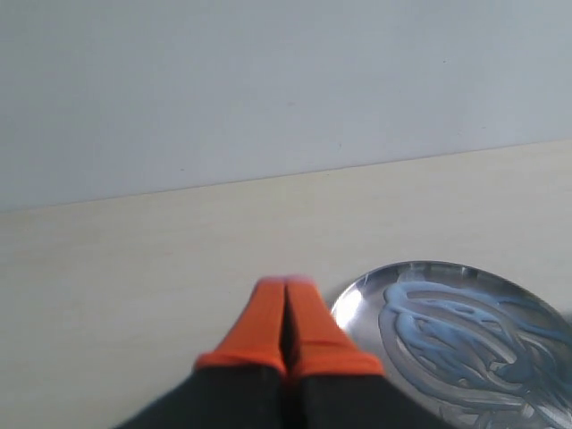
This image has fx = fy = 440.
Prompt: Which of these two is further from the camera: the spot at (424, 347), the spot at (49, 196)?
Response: the spot at (49, 196)

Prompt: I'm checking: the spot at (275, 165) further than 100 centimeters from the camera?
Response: no

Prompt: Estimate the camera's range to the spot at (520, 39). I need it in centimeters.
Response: 63.1 centimeters

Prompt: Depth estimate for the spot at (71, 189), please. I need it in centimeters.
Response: 63.0 centimeters

